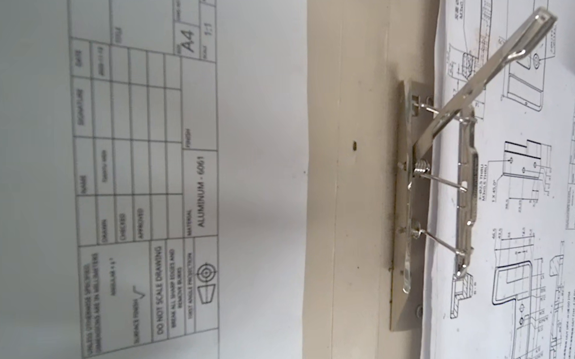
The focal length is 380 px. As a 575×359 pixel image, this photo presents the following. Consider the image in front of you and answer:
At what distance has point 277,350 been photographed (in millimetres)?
131

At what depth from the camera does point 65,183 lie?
10.5 cm

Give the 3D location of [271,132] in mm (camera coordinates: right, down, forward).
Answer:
(-4, -14, 129)

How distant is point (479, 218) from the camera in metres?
0.182

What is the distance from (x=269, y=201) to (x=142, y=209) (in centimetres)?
3.7

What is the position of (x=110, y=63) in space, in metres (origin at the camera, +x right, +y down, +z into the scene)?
(-0.043, -0.027, 0.109)

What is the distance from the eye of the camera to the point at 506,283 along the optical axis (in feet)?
0.646

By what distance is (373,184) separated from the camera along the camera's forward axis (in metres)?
0.150

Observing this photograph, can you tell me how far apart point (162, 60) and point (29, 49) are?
0.089ft

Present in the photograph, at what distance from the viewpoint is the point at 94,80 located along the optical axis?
10.8 cm

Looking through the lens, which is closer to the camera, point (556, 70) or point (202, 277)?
point (202, 277)

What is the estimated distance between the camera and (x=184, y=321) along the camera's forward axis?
118mm

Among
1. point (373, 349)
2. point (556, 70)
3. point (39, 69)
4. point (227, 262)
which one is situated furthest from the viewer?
point (556, 70)

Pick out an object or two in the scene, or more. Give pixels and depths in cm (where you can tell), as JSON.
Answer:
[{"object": "folder", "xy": [413, 225], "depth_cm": 15.6}, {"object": "silver ring clip", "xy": [468, 168]}]

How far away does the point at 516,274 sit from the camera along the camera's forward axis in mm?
202

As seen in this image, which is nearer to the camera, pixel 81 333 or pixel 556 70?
pixel 81 333

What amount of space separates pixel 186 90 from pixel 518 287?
206mm

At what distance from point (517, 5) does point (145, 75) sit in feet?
0.642
